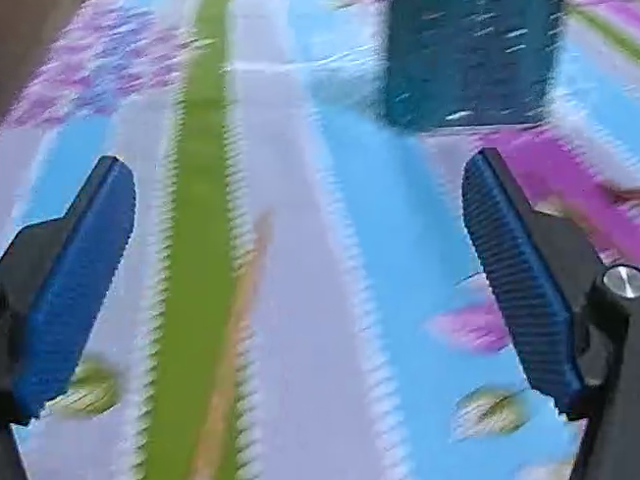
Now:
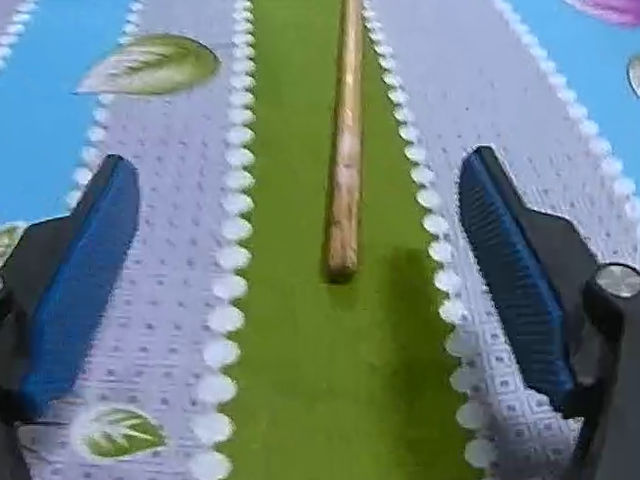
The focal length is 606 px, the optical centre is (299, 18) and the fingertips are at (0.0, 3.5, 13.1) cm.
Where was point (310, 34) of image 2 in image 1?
[200, 360]
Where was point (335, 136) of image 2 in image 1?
[187, 478]
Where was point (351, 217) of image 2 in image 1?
out of view
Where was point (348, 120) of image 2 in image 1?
[200, 464]
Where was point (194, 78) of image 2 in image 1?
[101, 405]
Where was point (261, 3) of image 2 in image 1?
[170, 318]
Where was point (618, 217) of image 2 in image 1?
out of view
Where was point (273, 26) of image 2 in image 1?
[173, 349]
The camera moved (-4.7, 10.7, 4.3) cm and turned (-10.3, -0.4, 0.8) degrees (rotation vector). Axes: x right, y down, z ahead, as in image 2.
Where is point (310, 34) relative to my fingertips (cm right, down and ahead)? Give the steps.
In image 1: (200, 360)
Lens distortion: too large to triangulate
Depth by eye: about 22.2 cm
Right of the camera = (x - centre x) * depth / focal length = (310 - 299) * 22.2 / 606 = 0.4 cm
Down from the camera = (y - centre y) * depth / focal length = (34 - 18) * 22.2 / 606 = 0.6 cm
From the fingertips = (right, down, depth) - fingertips = (0.4, 0.6, 22.2) - (0.0, 3.5, 13.1) = (0.4, -2.9, 9.1) cm
Between the fingers? no
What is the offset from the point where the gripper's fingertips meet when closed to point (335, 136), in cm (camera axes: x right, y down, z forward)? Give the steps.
In image 1: (187, 478)
Lens distortion: too large to triangulate
Depth by eye: about 16.8 cm
Right of the camera = (x - centre x) * depth / focal length = (335 - 299) * 16.8 / 606 = 1.0 cm
Down from the camera = (y - centre y) * depth / focal length = (136 - 18) * 16.8 / 606 = 3.3 cm
From the fingertips = (right, down, depth) - fingertips = (1.0, 3.3, 16.8) - (0.0, 3.5, 13.1) = (1.0, -0.2, 3.7) cm
Between the fingers? no
